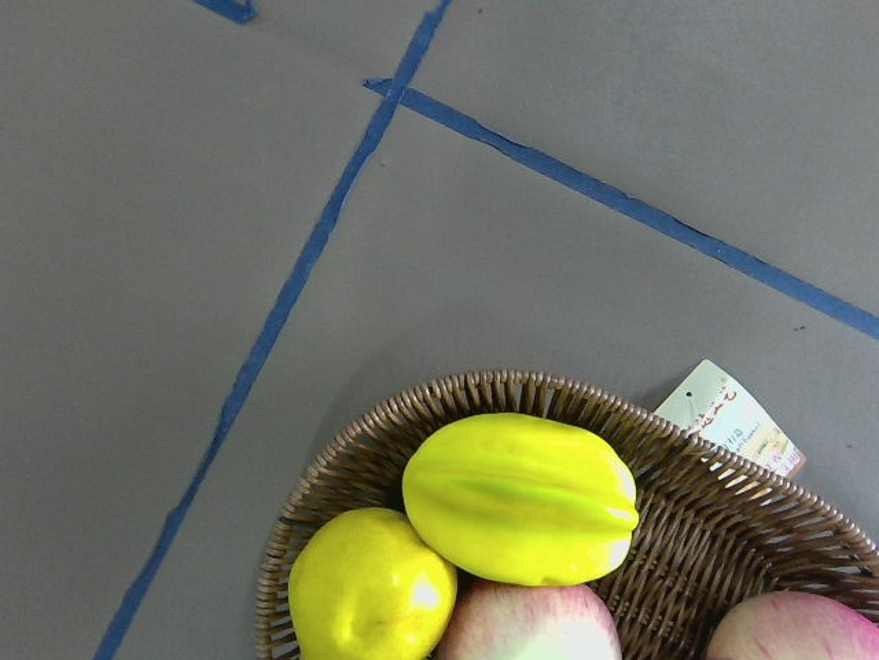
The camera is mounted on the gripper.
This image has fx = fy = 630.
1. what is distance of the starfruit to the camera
Around 25.8 centimeters.
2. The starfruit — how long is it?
Around 10.1 centimeters.
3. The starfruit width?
Around 7.1 centimeters.
